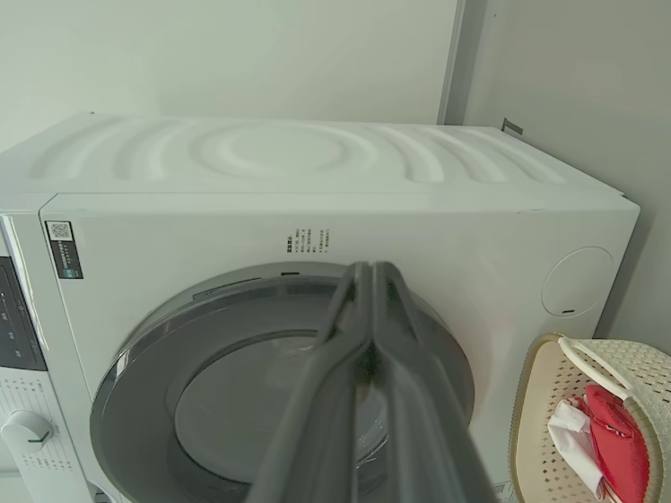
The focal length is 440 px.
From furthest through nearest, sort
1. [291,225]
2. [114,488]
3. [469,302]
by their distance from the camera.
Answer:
[114,488]
[469,302]
[291,225]

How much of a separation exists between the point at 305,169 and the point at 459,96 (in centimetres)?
58.5

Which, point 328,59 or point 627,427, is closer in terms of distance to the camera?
point 627,427

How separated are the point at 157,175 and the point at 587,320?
0.561 m

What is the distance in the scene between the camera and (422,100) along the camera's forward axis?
100.4 cm

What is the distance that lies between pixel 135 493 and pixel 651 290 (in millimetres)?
722

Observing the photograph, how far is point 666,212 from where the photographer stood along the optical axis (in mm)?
549

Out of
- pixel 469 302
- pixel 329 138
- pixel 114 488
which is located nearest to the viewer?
pixel 469 302

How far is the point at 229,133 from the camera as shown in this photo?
732 millimetres

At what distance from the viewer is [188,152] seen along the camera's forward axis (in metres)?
0.621

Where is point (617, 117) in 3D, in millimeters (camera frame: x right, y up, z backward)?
(408, 195, -624)

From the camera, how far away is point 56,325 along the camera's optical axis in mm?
485

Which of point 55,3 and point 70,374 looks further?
point 55,3

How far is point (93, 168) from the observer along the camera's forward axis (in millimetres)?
546

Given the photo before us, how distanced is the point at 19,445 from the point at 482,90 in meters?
1.048

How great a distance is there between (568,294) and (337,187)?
0.312 m

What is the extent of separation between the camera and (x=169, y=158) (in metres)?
0.592

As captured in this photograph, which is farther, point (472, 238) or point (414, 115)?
point (414, 115)

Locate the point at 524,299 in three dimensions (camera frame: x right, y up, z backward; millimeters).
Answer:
(230, -58, -530)

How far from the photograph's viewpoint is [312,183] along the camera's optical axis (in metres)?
0.538

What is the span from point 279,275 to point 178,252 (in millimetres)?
109

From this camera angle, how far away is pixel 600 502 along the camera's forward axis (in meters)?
0.570

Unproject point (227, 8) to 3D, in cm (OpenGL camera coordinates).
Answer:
(-21.4, 48.1, -89.3)
